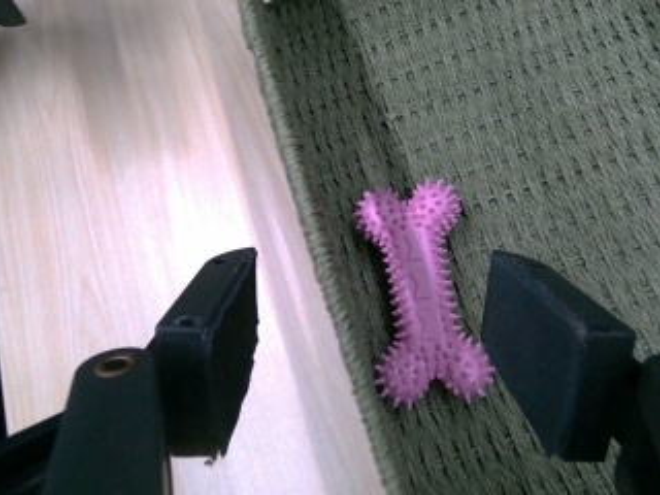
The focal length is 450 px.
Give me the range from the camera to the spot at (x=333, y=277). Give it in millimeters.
149mm
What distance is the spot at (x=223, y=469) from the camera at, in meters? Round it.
0.26m
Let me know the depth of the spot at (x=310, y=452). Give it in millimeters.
250mm
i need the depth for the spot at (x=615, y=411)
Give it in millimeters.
71mm
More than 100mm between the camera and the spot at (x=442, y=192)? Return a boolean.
true
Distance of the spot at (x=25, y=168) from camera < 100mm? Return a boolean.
false
